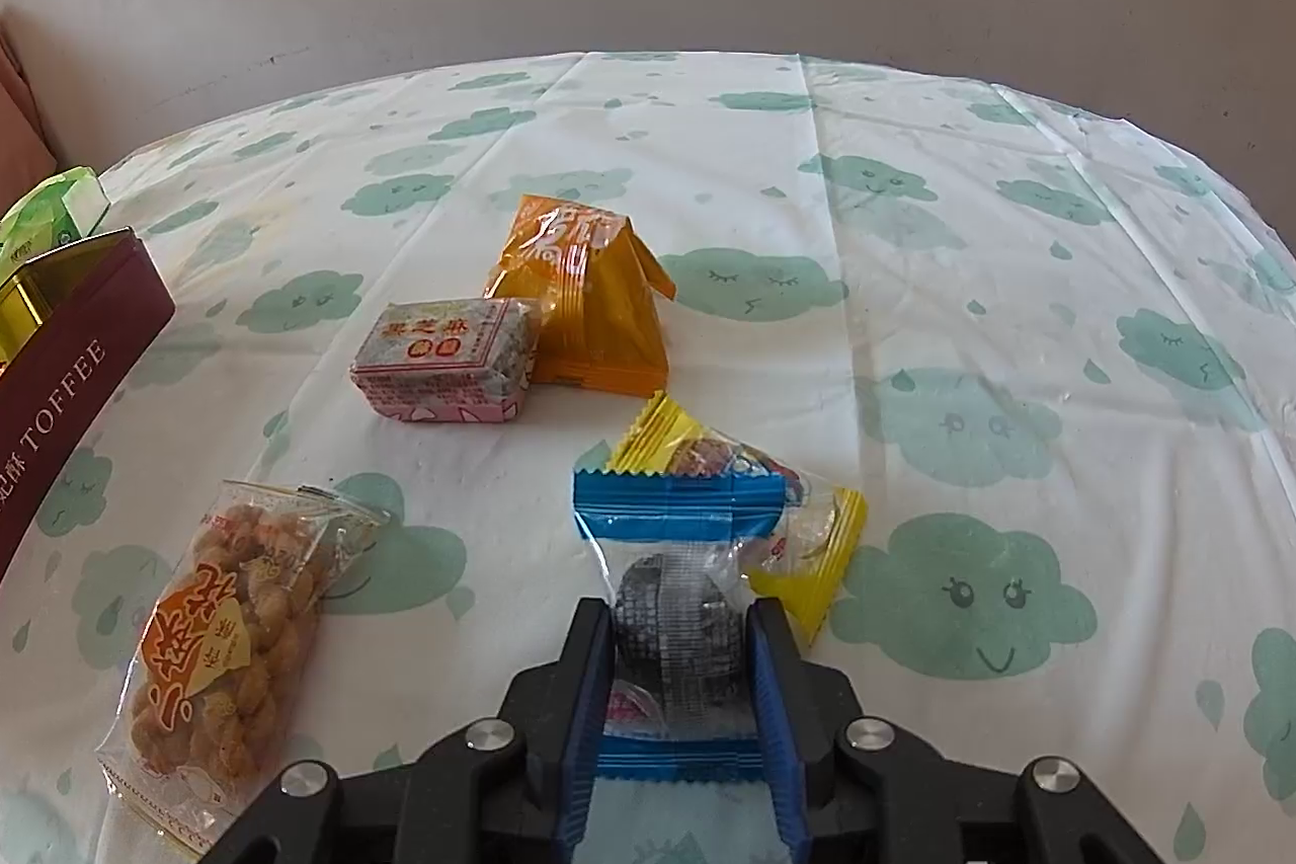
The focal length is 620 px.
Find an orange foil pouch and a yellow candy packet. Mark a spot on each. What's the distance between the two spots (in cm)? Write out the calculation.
Orange foil pouch: pixel (593, 279), depth ≈ 17.1 cm
Yellow candy packet: pixel (796, 566), depth ≈ 12.9 cm
Difference across the image ≈ 8.8 cm
Depth difference = 17.1 − 12.9 = 4.2 cm
Straight-line distance = √(difference across the image² + depth difference²) = √(8.8² + 4.2²) = 9.8 cm
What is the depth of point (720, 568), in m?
0.11
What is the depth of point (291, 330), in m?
0.21
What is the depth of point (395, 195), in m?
0.28
